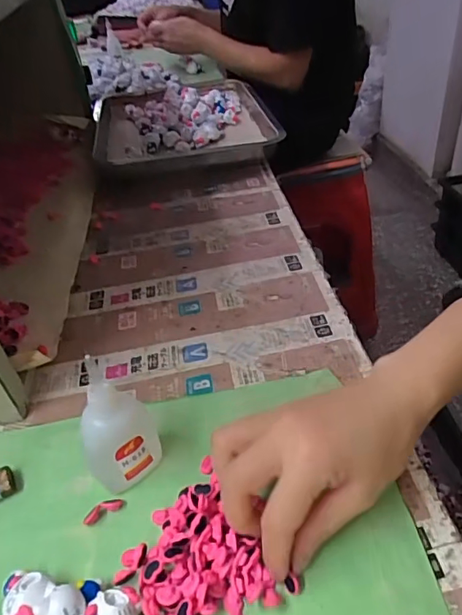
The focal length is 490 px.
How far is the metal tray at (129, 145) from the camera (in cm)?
74.3
